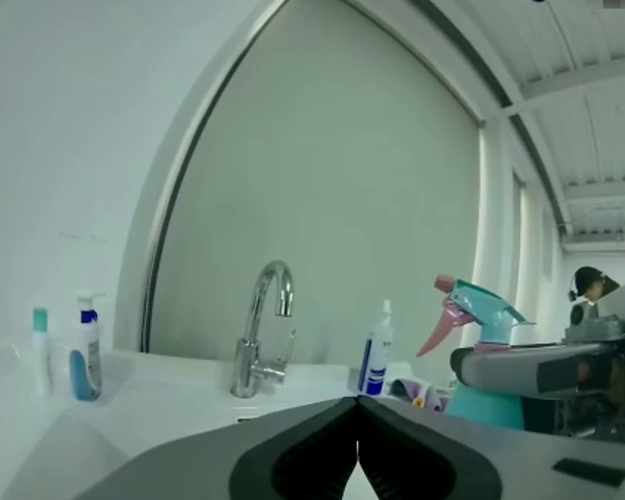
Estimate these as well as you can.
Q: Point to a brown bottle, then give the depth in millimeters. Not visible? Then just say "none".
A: none
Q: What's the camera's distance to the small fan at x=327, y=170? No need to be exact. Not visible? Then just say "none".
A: none
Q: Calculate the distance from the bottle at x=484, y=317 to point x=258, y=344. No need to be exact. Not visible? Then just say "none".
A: 375 millimeters
